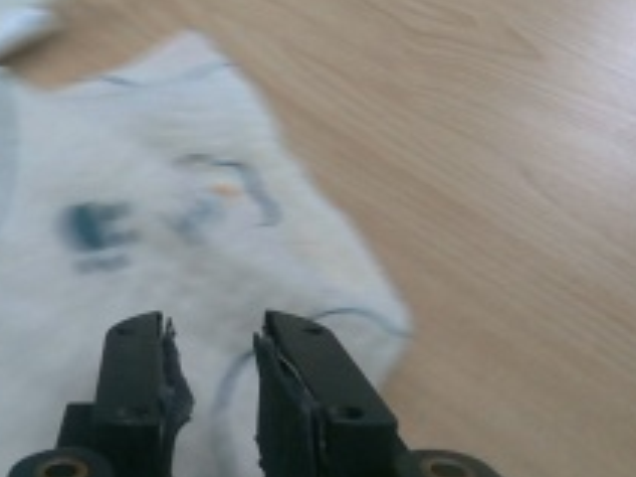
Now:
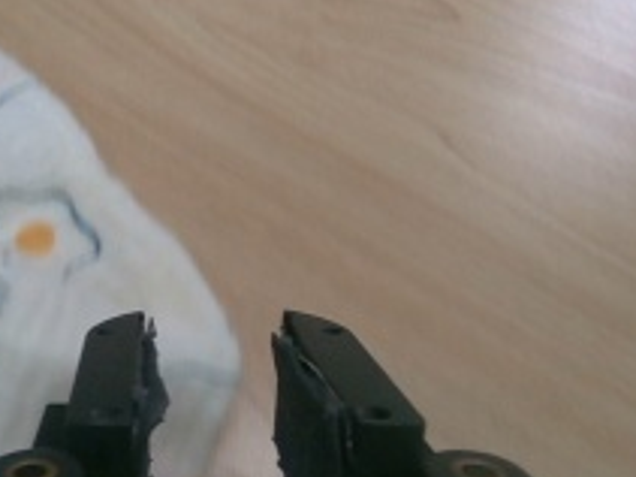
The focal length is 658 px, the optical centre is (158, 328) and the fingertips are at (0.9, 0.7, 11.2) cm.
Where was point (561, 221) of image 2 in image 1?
out of view
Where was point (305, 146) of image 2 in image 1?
[391, 176]
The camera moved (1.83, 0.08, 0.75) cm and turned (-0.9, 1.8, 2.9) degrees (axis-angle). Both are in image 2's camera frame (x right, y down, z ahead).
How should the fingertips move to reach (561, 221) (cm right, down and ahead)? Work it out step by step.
In image 1: out of view, so can't triangulate
Depth by eye ~ 17.3 cm
Right of the camera = (x - centre x) * depth / focal length = (561 - 158) * 17.3 / 658 = 10.6 cm
Down from the camera = (y - centre y) * depth / focal length = (221 - 328) * 17.3 / 658 = -2.8 cm
Offset = (right, down, depth) - fingertips = (10.6, -2.8, 17.3) - (0.9, 0.7, 11.2) = (9.7, -3.5, 6.1) cm
Between the fingers? no
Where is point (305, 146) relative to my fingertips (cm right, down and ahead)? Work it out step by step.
In image 1: (391, 176)
Lens distortion: small
Corrected for the turn = (391, 176) rotated by (0.9, -1.8, -2.9) degrees = (361, 156)
Disparity in x = 361 - 305 = 56 px
Pixels from centre = 361 - 158 = 203 px
Depth = (focal length * move right - pixels from centre * move ahead) / disparity = (658 * 1.83 - 203 * 0.75) / 56 = (1204.14 - 152.25) / 56 = 1051.89 / 56 = 18.8 cm
Right of the camera = (x - centre x) * depth / focal length = (305 - 158) * 18.8 / 658 = 4.2 cm
Down from the camera = (y - centre y) * depth / focal length = (146 - 328) * 18.8 / 658 = -5.2 cm
Offset = (right, down, depth) - fingertips = (4.2, -5.2, 18.8) - (0.9, 0.7, 11.2) = (3.3, -5.9, 7.6) cm
Between the fingers? no
